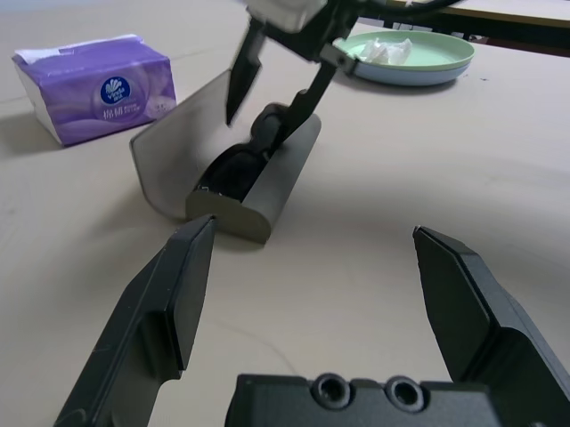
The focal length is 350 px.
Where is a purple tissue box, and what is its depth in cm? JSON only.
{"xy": [93, 84], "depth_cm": 31.1}
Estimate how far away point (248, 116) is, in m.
0.387
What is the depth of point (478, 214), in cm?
26.3
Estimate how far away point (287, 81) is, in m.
0.476
